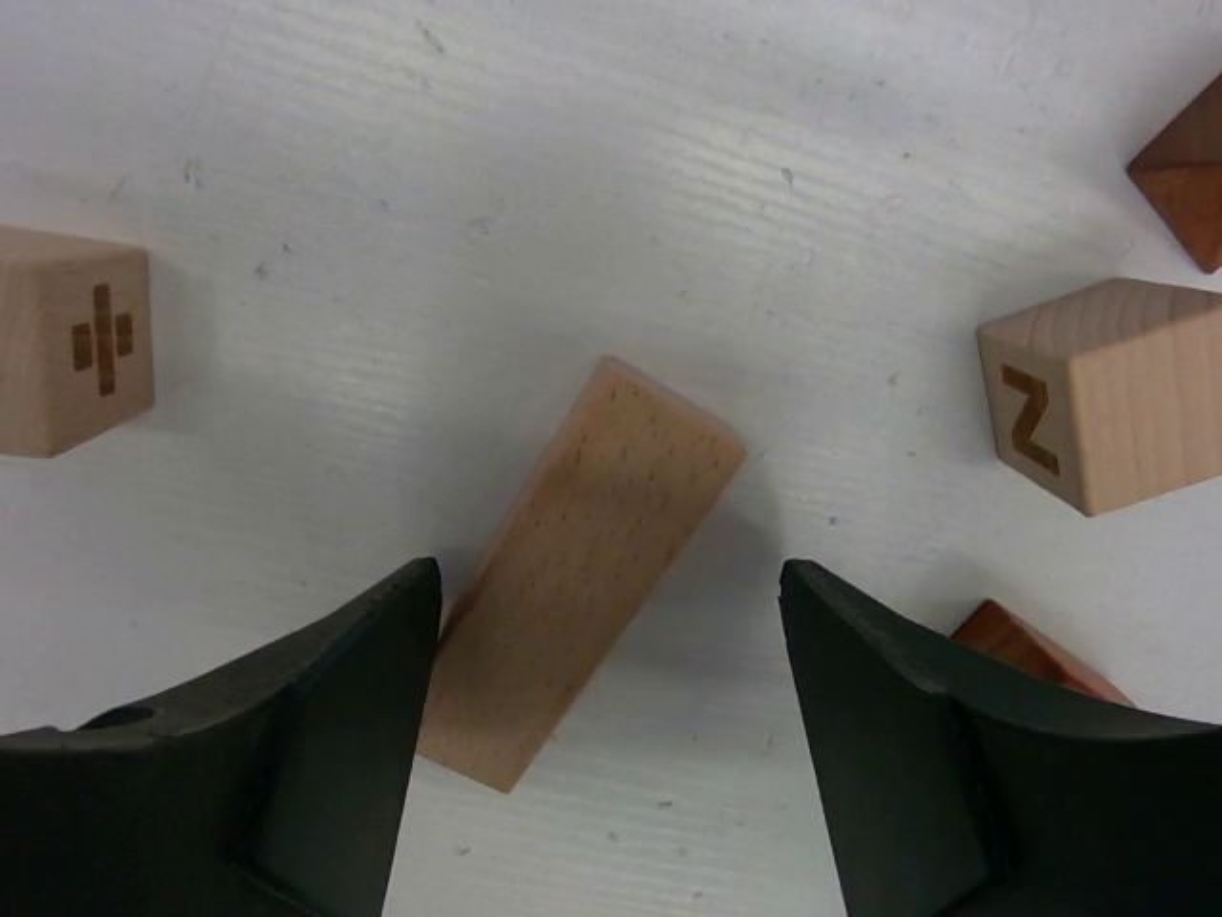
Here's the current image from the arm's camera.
Which of the plus or the oblong pale wooden block at (573,602) survives longer if the picture is cropped downward from its top?

the oblong pale wooden block

After rotating the image 180 degrees, does the oblong pale wooden block at (573,602) appear to the left of the plus?

yes

If the plus and the oblong pale wooden block at (573,602) got mixed up and traded places, where would the oblong pale wooden block at (573,602) sit relative to the plus afterward, left or right?

left

